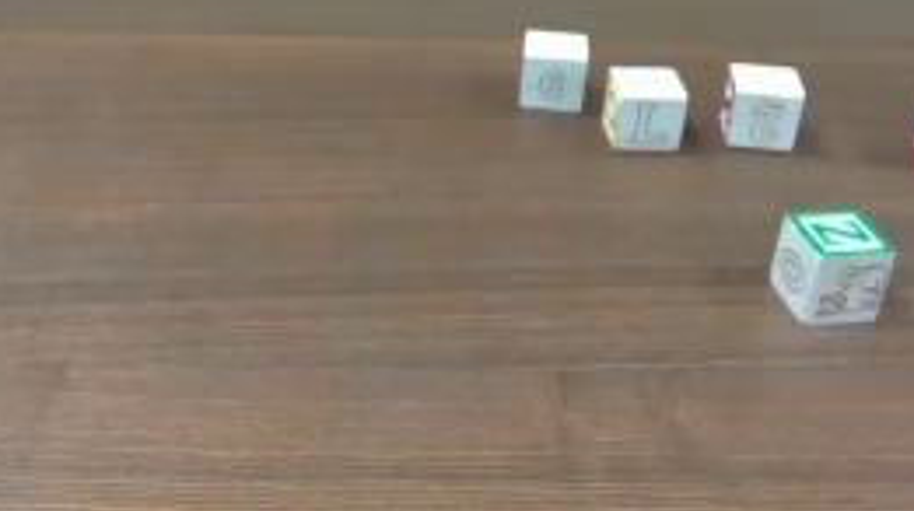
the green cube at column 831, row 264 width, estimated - 1.6 in
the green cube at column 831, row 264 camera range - 15.7 in
